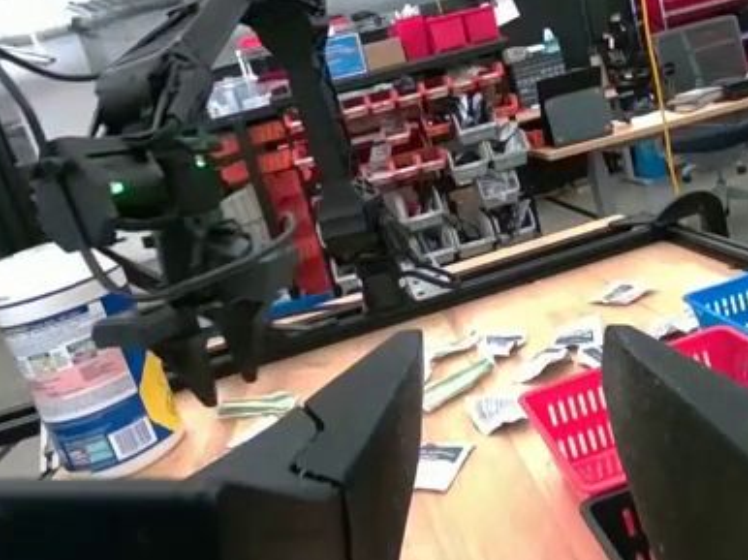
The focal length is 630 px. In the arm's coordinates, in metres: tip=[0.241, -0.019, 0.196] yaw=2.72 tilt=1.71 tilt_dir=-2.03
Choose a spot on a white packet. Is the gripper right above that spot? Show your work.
White packet: pixel (440, 456)
Spot straight below the gripper: below the picture
Gap right in the picture ~ -0.073 m
Gap up in the picture ~ 0.317 m
Picture right, in the arm's axes = (cos(yaw), sin(yaw)) = (cos(2.72), sin(2.72)) = (-0.912, 0.409)
Picture up, in the arm's axes = (-sin(yaw), cos(yaw)) = (-0.409, -0.912)
Move = gap right * picture right + gap up * picture up = -0.073 * (-0.912, 0.409) + 0.317 * (-0.409, -0.912) = (-0.063, -0.319) m
New position = tip + move = (0.241, -0.019) + (-0.063, -0.319) = (0.178, -0.338) m
Distance to move = sqrt((-0.063)**2 + (-0.319)**2) = 0.325 m
Lined up (within 0.02 m)? 0.325 >= 0.02, so no
